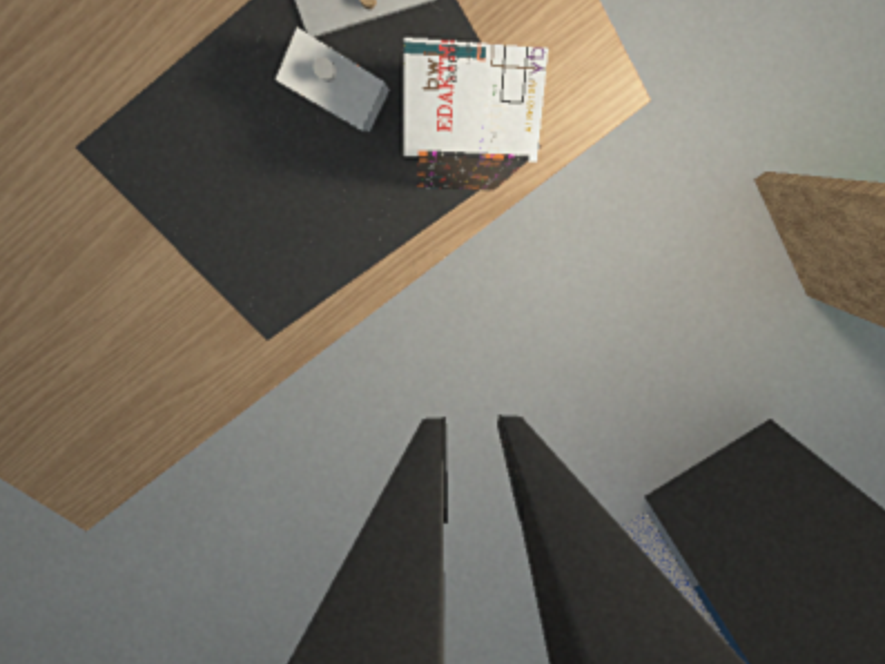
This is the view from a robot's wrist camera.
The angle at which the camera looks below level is 65°.
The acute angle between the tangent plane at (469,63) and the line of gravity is 90°.
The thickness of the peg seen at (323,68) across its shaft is 1.8 centimetres.
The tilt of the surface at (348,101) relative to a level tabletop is 0°.
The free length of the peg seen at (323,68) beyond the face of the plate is 1.8 centimetres.
